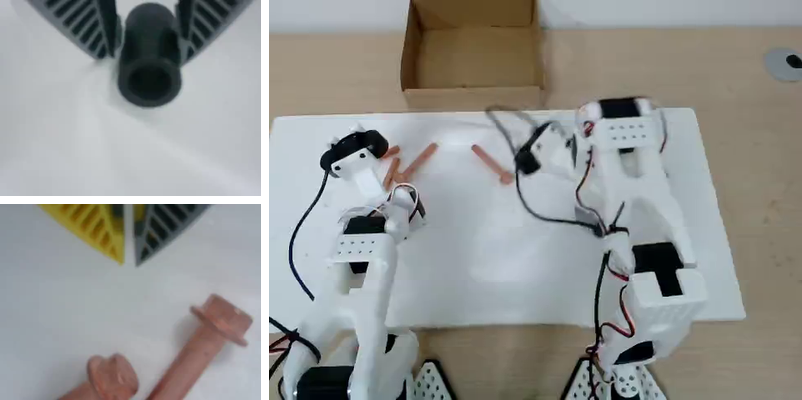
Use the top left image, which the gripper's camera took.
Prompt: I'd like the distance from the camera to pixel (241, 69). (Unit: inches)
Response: 5.2 in

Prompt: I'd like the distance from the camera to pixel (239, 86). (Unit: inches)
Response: 5.6 in

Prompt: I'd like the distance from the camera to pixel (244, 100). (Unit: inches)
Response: 5.8 in

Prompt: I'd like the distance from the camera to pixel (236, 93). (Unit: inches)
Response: 5.7 in

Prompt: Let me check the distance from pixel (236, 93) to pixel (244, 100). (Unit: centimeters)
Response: 0.9 cm

